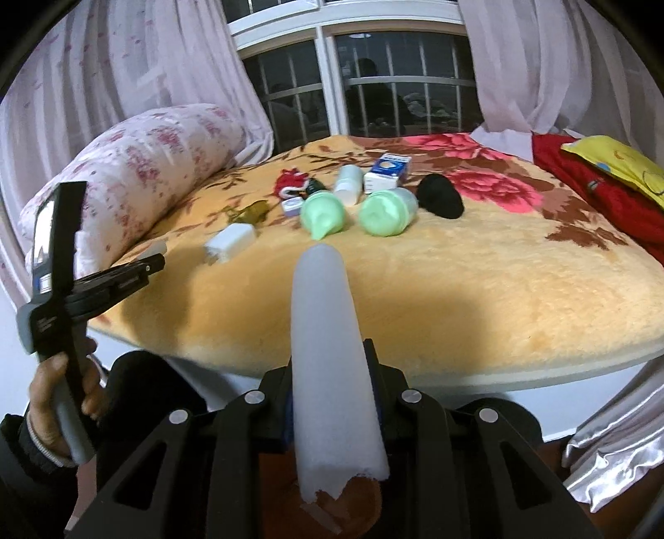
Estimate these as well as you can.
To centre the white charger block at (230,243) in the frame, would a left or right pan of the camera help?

left

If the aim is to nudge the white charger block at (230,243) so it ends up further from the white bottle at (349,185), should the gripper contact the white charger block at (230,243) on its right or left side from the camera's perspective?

right

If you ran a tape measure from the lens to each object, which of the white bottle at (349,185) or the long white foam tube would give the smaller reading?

the long white foam tube

